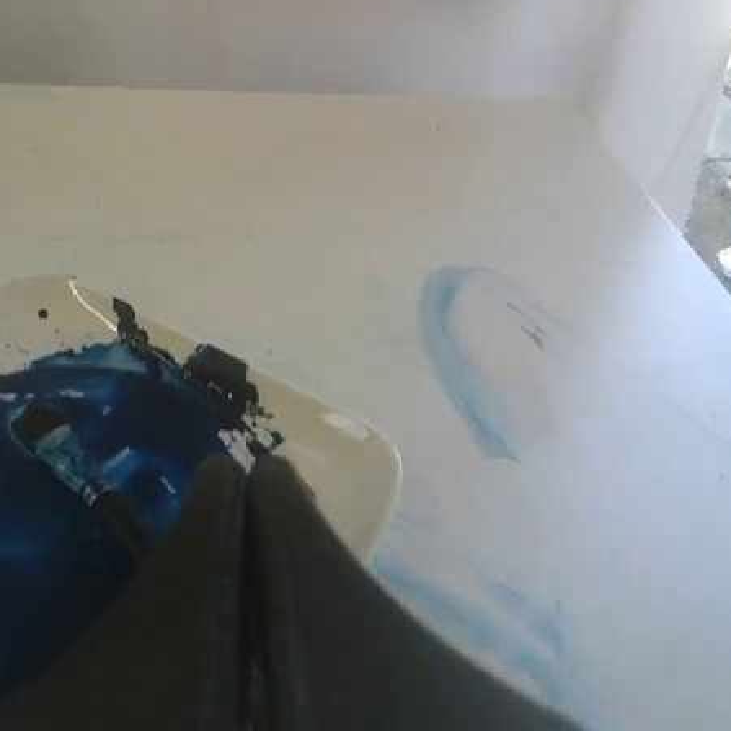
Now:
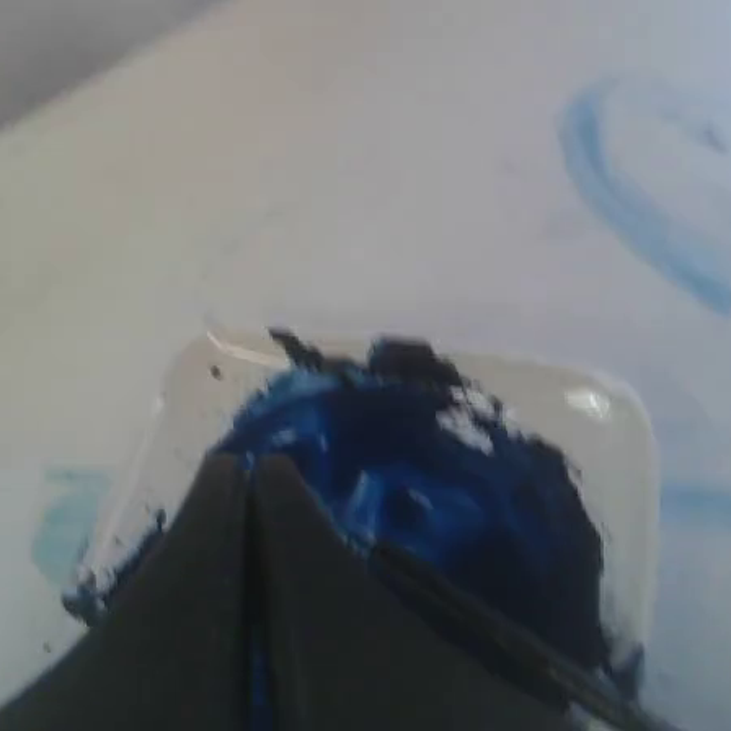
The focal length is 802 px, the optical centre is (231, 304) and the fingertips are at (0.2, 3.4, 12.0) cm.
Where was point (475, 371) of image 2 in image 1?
[272, 405]
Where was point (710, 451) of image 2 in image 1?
[436, 542]
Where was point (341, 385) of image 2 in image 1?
[150, 373]
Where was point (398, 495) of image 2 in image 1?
[149, 476]
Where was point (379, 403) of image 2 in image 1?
[173, 401]
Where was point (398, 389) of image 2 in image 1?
[197, 395]
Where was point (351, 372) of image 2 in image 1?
[164, 366]
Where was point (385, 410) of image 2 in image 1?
[176, 408]
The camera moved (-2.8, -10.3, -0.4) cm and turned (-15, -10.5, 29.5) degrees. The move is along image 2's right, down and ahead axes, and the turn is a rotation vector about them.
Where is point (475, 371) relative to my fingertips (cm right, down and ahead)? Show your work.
Match in image 1: (272, 405)
Lens distortion: small
With the camera's turn undone = (272, 405) rotated by (15, 10.5, -29.5) degrees = (410, 129)
Parallax in y = 129 - 371 = -242 px
Pixels from centre = 129 - 304 = -175 px
Depth = (focal length * move down - pixels from centre * move ahead) / parallax = (802 * (-10.3) - (-175) * (-0.4)) / (-242) = (-8260.6 - 70) / (-242) = -8330.6 / (-242) = 34.4 cm
Right of the camera = (x - centre x) * depth / focal length = (475 - 231) * 34.4 / 802 = 10.5 cm
Down from the camera = (y - centre y) * depth / focal length = (371 - 304) * 34.4 / 802 = 2.9 cm
From the fingertips = (right, down, depth) - fingertips = (10.5, 2.9, 34.4) - (0.2, 3.4, 12.0) = (10.3, -0.5, 22.4) cm
Between the fingers? no
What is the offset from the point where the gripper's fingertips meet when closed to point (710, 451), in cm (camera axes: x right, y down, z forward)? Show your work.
Match in image 1: (436, 542)
Lens distortion: small
With the camera's turn undone = (436, 542) rotated by (15, 10.5, -29.5) degrees = (633, 168)
Parallax in y = 168 - 451 = -283 px
Pixels from centre = 168 - 304 = -136 px
Depth = (focal length * move down - pixels from centre * move ahead) / parallax = (802 * (-10.3) - (-136) * (-0.4)) / (-283) = (-8260.6 - 54.4) / (-283) = -8315 / (-283) = 29.4 cm
Right of the camera ~ 17.3 cm
Down from the camera ~ 5.3 cm
From the fingertips = (right, down, depth) - fingertips = (17.3, 5.3, 29.4) - (0.2, 3.4, 12.0) = (17.1, 1.9, 17.4) cm
Between the fingers? no
